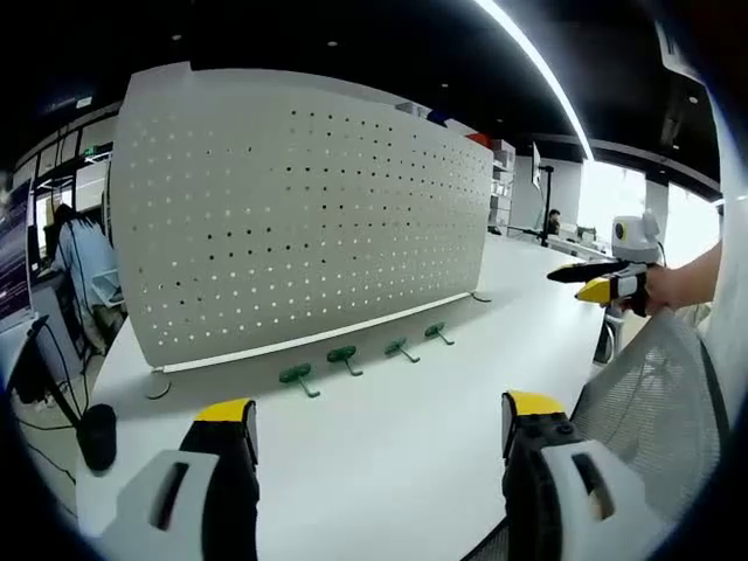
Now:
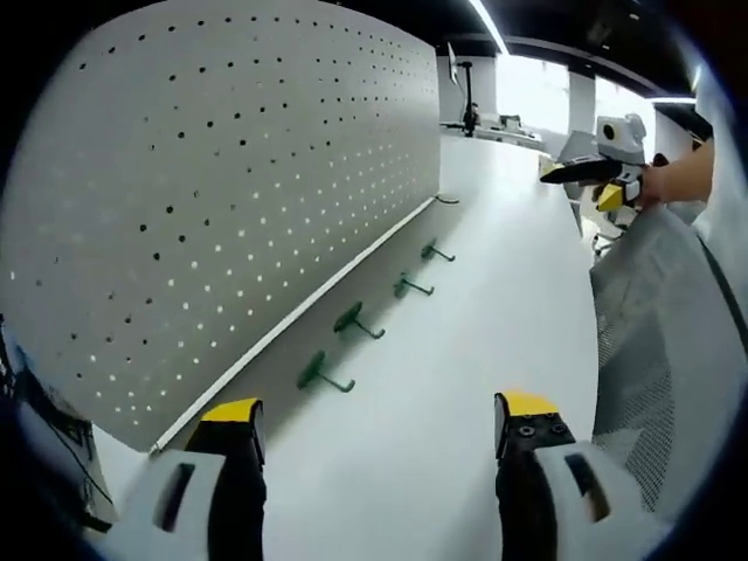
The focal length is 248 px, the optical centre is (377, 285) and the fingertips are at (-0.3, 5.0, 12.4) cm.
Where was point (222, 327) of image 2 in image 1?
[235, 323]
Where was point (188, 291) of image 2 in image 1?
[223, 289]
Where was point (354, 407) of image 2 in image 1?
[316, 411]
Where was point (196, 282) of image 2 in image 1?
[231, 286]
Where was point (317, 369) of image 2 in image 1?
[299, 375]
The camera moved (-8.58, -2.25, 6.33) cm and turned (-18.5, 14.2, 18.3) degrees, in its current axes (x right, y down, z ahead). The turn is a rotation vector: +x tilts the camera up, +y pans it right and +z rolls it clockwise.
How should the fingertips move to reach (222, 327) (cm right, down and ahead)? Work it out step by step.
Same point in image 1: (235, 323)
Lens distortion: too large to triangulate
Depth by eye ≈ 20.3 cm
Right of the camera ≈ -14.9 cm
Down from the camera ≈ 4.0 cm
From the fingertips = (right, down, depth) - fingertips = (-14.9, 4.0, 20.3) - (-0.3, 5.0, 12.4) = (-14.6, -1.0, 7.9) cm
Would closing now pinch that exact spot? no
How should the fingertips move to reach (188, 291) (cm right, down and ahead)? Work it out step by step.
Same point in image 1: (223, 289)
Lens distortion: too large to triangulate
Depth by eye ≈ 16.3 cm
Right of the camera ≈ -15.7 cm
Down from the camera ≈ 0.5 cm
From the fingertips = (right, down, depth) - fingertips = (-15.7, 0.5, 16.3) - (-0.3, 5.0, 12.4) = (-15.4, -4.5, 3.9) cm
Would closing now pinch that exact spot? no
